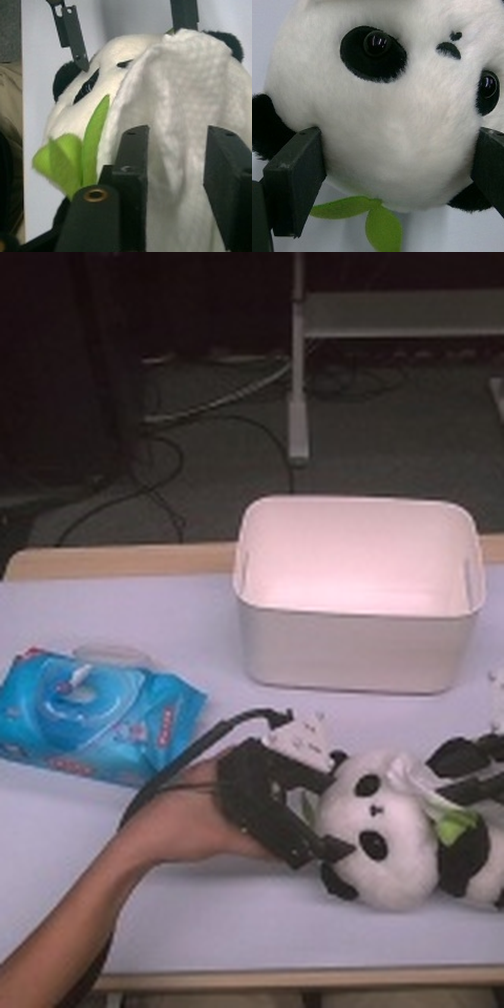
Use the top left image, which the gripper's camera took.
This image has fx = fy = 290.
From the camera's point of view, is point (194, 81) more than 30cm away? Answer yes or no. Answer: no
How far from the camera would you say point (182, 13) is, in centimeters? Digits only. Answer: 18.7
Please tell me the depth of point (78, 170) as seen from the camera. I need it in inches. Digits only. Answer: 4.5
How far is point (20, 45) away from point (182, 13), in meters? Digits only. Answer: 1.092
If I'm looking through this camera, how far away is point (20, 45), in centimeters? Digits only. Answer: 115.5
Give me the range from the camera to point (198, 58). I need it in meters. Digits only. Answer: 0.125
